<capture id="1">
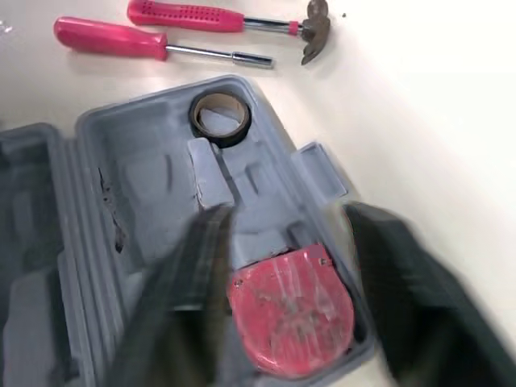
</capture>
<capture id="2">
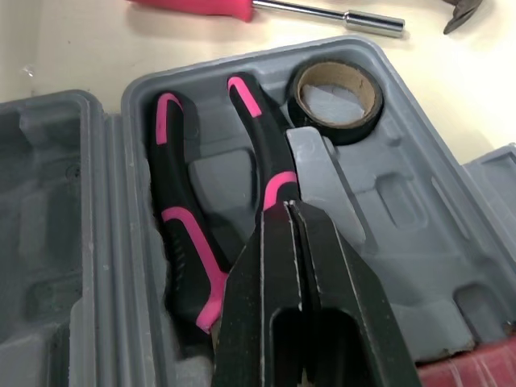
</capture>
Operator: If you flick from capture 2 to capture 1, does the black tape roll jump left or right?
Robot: left
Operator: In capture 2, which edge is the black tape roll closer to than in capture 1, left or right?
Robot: right
